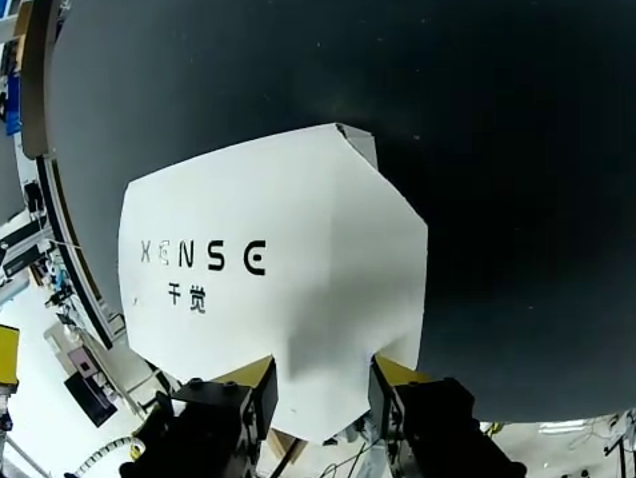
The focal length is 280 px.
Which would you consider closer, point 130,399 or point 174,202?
point 174,202

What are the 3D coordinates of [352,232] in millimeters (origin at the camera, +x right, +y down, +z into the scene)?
(14, -3, 116)

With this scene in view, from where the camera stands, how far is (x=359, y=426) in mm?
1024

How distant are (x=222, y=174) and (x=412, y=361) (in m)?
0.134

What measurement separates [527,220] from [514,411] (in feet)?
0.517

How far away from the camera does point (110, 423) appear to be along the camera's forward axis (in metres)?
1.932

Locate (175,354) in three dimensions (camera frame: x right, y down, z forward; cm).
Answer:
(-10.8, 8.4, 17.8)

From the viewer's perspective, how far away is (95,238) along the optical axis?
402 millimetres

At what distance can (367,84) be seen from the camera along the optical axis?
5.07 inches

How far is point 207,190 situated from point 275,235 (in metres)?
0.054

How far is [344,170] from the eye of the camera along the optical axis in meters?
0.115

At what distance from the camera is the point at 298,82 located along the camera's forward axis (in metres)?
0.145

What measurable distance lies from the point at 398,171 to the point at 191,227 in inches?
4.81

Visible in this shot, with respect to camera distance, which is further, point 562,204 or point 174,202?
point 174,202

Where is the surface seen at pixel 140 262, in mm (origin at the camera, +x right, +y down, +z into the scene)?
(-142, 16, 192)

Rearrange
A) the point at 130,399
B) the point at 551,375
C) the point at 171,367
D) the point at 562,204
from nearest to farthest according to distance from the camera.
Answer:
the point at 562,204
the point at 551,375
the point at 171,367
the point at 130,399

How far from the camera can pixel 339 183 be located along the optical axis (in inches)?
4.57

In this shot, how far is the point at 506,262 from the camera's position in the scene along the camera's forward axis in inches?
4.96

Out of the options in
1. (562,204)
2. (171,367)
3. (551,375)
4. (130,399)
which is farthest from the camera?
(130,399)

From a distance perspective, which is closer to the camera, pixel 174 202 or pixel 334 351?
pixel 334 351

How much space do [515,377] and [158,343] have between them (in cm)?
27.4

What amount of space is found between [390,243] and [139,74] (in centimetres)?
28.3

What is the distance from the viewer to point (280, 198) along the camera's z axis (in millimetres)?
127
